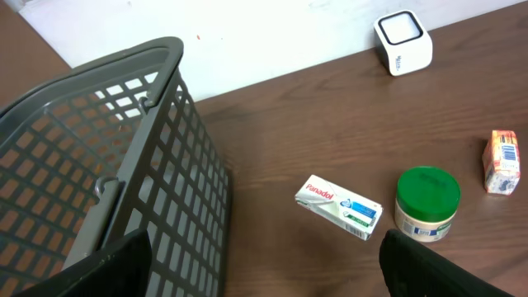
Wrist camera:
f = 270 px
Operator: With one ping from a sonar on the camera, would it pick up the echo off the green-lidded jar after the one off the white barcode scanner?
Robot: No
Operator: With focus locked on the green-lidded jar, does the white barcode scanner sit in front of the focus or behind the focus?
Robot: Behind the focus
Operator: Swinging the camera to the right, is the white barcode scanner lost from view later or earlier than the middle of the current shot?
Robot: Later
